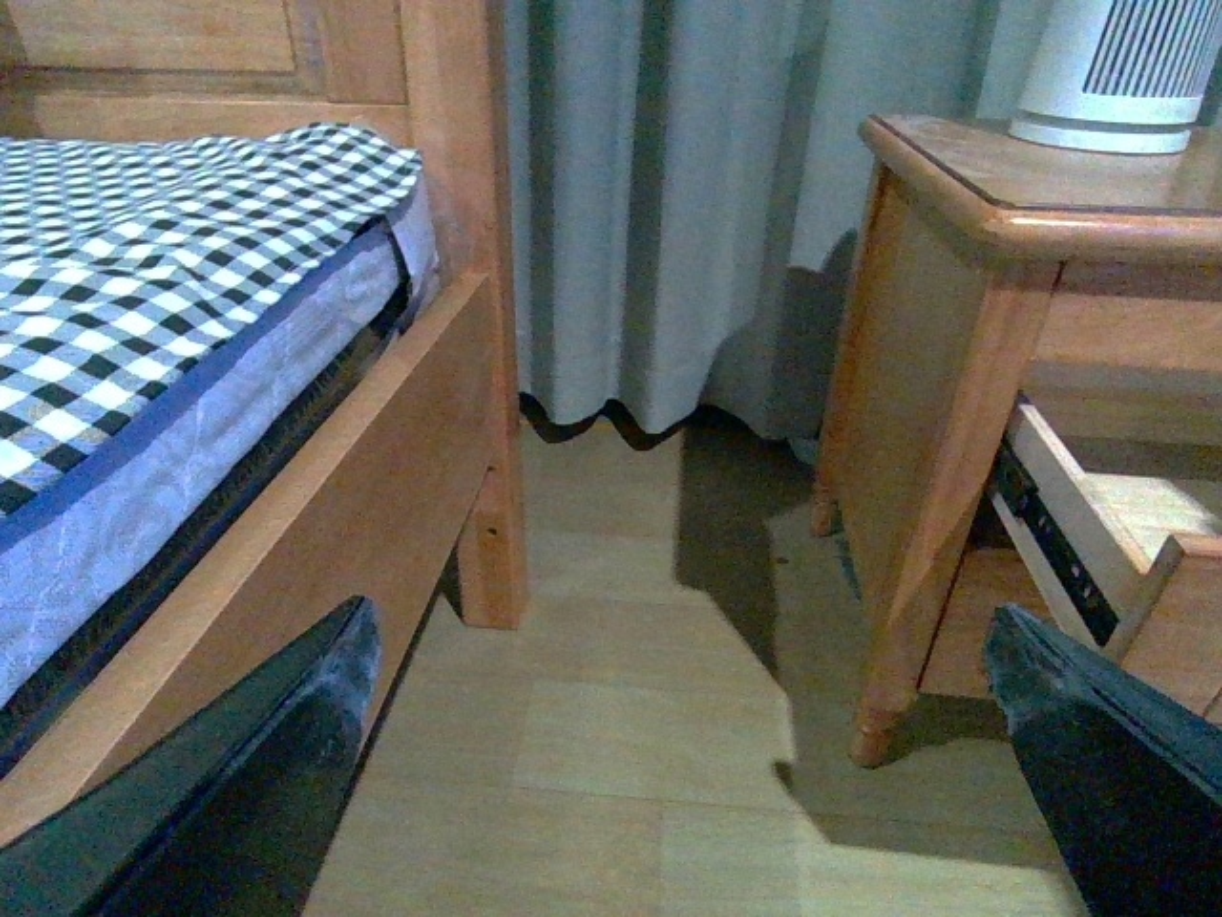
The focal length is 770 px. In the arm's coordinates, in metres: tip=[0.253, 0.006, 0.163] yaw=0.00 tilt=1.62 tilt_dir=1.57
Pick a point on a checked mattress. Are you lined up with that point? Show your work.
Checked mattress: at (174, 325)
Spot straight below the gripper: below the picture
Gap right in the picture ~ -0.174 m
Gap up in the picture ~ 0.204 m
Picture right, in the arm's axes = (cos(yaw), sin(yaw)) = (cos(0.00), sin(0.00)) = (1.000, 0.000)
Picture up, in the arm's axes = (-sin(yaw), cos(yaw)) = (0.000, 1.000)
Move = gap right * picture right + gap up * picture up = -0.174 * (1.000, 0.000) + 0.204 * (0.000, 1.000) = (-0.174, 0.204) m
Target = tip + move = (0.253, 0.006) + (-0.174, 0.204) = (0.079, 0.210) m
Distance to move = sqrt((-0.174)**2 + 0.204**2) = 0.268 m
Lined up (within 0.02 m)? 0.268 >= 0.02, so no
